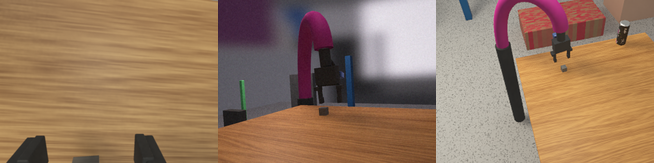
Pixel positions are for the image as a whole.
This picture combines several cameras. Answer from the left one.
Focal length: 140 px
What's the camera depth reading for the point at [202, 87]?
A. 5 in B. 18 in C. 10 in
A
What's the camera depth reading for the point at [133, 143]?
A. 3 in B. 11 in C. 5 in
C
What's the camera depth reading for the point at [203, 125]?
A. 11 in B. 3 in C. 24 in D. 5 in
D
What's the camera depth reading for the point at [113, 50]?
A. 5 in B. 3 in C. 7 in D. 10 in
A
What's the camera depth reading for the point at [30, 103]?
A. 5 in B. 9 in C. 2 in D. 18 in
A
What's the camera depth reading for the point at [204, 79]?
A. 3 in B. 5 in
B
